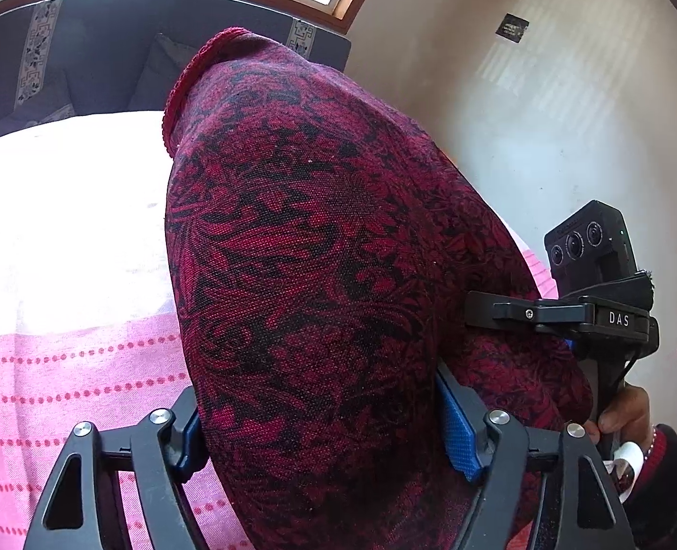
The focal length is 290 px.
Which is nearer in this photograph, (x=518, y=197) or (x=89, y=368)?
(x=89, y=368)

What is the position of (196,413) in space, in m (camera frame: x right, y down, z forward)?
(-0.043, 0.042, 0.074)

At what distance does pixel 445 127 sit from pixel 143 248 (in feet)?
5.686

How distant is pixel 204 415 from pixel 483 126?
1727 millimetres

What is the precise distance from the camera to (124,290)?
0.452 feet

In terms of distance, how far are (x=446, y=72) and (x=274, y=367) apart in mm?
1889

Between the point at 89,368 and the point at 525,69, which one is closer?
the point at 89,368

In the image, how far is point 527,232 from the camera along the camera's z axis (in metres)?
1.272

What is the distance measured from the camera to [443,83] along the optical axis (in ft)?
4.536

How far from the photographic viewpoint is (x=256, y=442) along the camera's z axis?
0.063m

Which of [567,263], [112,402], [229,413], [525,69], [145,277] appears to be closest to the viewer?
[229,413]

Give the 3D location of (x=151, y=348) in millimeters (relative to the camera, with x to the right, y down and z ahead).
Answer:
(-97, 38, 126)

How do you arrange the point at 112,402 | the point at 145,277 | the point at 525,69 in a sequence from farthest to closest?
the point at 525,69 > the point at 145,277 > the point at 112,402

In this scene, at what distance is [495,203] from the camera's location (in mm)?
1378

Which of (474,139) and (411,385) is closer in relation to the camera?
(411,385)

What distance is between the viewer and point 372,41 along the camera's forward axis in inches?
46.02

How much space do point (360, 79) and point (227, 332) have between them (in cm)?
165.2

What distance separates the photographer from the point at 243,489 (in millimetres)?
62

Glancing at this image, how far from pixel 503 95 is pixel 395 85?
0.628 meters

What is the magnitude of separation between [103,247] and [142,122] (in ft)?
0.658

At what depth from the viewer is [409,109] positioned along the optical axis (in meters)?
1.609

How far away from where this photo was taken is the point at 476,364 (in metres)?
0.123

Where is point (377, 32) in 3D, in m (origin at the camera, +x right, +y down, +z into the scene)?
(0.221, -1.281, 1.140)
